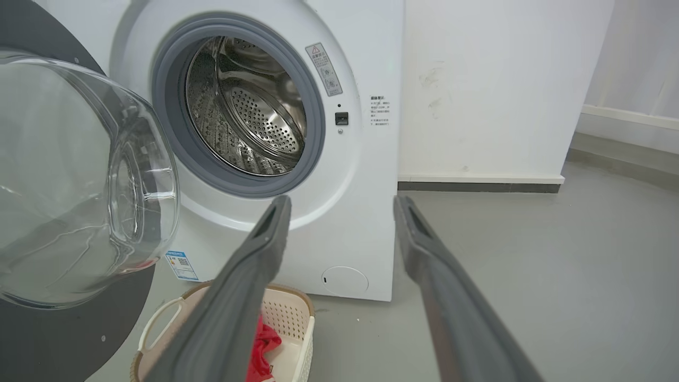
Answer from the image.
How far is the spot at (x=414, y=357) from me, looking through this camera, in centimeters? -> Roughly 55.4 centimeters
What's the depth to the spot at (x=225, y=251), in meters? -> Roughly 0.648 meters
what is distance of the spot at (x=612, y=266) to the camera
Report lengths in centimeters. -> Roughly 70.1 centimeters
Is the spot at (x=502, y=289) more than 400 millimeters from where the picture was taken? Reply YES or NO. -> YES
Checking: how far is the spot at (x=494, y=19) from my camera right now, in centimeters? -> Roughly 78.8 centimeters
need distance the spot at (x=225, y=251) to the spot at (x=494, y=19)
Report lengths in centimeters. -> Roughly 102.4 centimeters
